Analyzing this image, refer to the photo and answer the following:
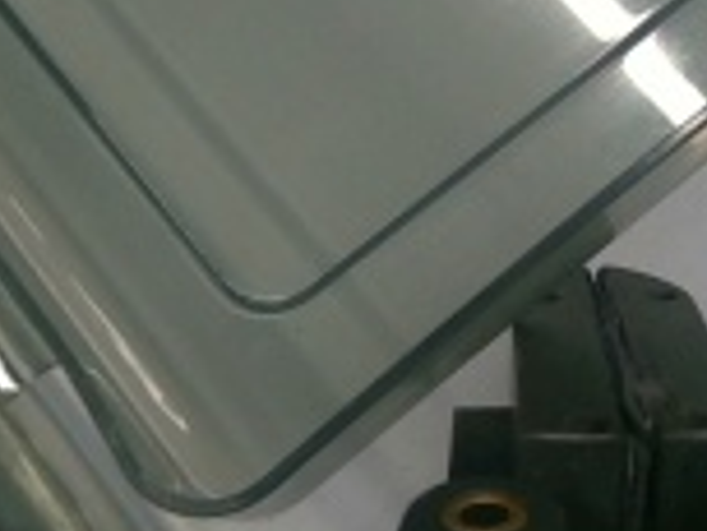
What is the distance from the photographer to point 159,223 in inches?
4.65

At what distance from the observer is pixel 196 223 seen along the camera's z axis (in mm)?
118

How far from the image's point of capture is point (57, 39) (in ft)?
0.413

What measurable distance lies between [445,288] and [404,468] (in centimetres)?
1.9

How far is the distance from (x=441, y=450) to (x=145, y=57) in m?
0.061

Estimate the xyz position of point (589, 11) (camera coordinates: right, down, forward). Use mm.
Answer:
(30, -32, 124)

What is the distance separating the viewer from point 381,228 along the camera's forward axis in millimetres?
115

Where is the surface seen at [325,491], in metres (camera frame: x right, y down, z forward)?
(-0.003, 0.025, 0.110)

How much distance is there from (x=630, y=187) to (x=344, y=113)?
35mm

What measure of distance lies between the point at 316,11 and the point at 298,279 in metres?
0.035

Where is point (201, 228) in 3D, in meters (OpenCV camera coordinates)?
(-0.017, -0.004, 0.118)

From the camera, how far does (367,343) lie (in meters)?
0.107

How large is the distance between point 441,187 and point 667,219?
0.089 feet

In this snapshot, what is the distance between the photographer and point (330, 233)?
0.382 ft

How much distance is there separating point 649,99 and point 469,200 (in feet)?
0.098

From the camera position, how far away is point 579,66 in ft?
0.399

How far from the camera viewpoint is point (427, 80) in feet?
0.401

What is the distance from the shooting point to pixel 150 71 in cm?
12.5
